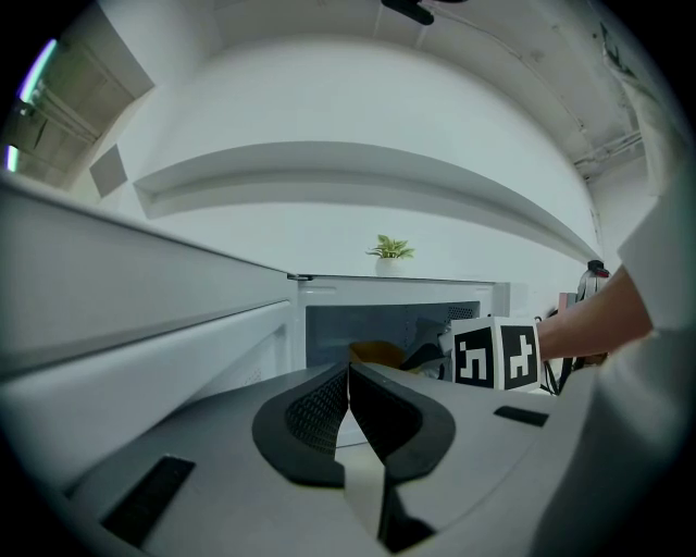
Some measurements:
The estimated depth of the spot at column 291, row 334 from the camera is 5.1 in.
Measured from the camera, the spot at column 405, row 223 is 25.3 in away.
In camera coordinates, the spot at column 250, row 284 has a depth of 2.5 in.
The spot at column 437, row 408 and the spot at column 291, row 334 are 4.5 in apart.
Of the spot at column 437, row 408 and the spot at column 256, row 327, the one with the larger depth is the spot at column 256, row 327.
